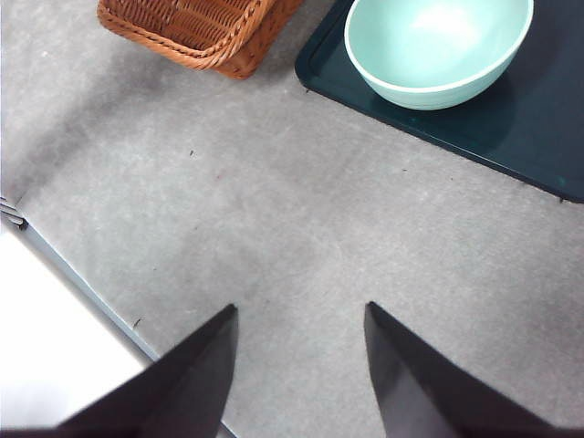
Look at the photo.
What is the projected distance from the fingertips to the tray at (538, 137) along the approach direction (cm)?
The tray at (538, 137) is 17.8 centimeters ahead.

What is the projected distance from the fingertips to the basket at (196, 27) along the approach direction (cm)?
The basket at (196, 27) is 36.4 centimeters ahead.

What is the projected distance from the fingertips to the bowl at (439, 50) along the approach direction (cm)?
The bowl at (439, 50) is 25.0 centimeters ahead.

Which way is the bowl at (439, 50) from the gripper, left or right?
Looks like right.

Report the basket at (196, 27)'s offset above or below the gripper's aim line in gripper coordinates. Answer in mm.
Move 101 millimeters up.

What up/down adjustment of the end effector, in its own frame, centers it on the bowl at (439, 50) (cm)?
Move 7.7 centimeters up.

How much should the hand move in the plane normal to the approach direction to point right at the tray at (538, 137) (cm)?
Shift 16.3 centimeters right and 2.1 centimeters up.

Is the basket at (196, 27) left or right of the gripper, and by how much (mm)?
It's 106 millimeters left.

